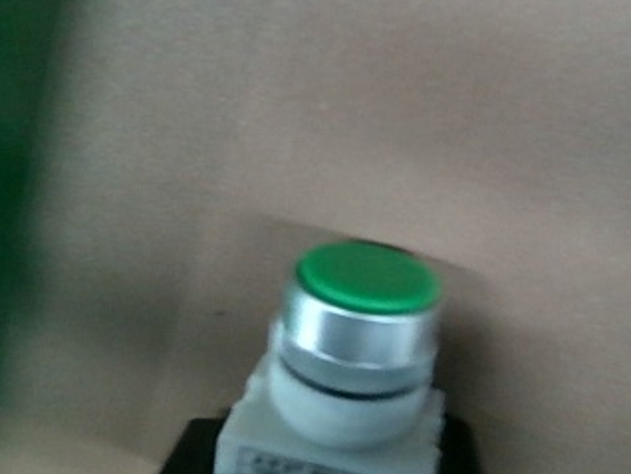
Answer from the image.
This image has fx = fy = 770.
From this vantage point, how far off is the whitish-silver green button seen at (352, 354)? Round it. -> 5 inches
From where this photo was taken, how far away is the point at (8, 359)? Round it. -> 7 inches
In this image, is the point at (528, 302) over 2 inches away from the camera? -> Yes
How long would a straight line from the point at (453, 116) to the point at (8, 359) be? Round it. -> 4 inches
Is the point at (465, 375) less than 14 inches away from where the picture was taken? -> Yes
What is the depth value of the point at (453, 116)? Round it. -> 5 inches
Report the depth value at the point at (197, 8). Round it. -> 5 inches
